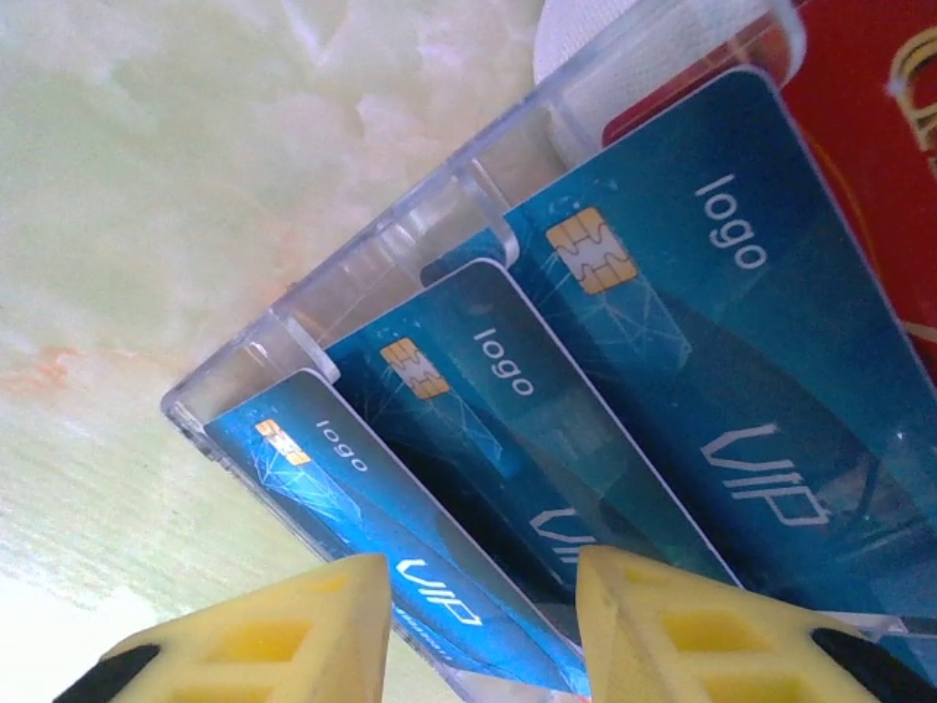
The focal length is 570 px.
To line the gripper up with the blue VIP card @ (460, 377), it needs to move 0.4 centimetres left.
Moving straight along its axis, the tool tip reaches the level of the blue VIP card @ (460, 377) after 0.8 centimetres.
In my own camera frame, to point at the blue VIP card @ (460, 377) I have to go up.
